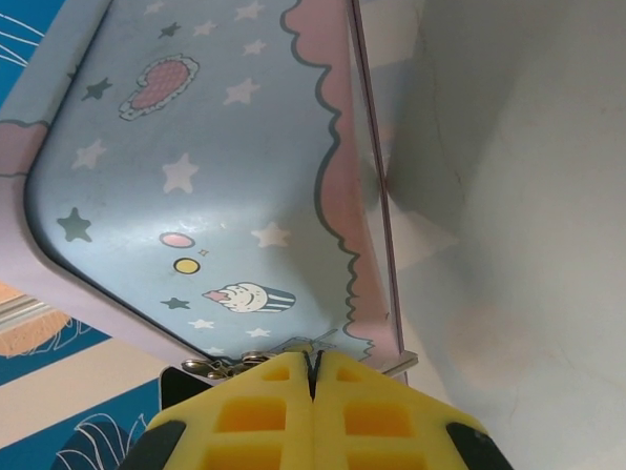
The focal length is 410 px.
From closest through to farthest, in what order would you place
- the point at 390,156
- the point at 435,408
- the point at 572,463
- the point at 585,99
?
the point at 435,408, the point at 585,99, the point at 572,463, the point at 390,156

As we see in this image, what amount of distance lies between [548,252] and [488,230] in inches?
1.22

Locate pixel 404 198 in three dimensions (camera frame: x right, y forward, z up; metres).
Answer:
(0.052, 0.234, 0.021)

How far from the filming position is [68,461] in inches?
27.40

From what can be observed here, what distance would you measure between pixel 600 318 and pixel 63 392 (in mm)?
860

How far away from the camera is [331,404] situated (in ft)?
0.228

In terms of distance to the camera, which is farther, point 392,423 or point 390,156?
point 390,156

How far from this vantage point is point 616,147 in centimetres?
9.8

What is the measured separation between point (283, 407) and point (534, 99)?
0.350ft

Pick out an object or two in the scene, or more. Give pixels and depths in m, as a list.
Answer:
- small metal clasp [218,368]: 0.123 m

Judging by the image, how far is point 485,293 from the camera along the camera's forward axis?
0.622ft

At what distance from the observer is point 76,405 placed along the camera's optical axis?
0.732m

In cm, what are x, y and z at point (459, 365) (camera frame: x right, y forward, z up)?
(9.1, 25.7, -8.1)

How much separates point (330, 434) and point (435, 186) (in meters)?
0.153

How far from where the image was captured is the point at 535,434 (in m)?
0.198

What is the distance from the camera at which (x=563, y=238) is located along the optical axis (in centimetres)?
12.8

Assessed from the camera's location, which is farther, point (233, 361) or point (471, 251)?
point (471, 251)

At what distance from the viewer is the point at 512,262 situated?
0.522 feet
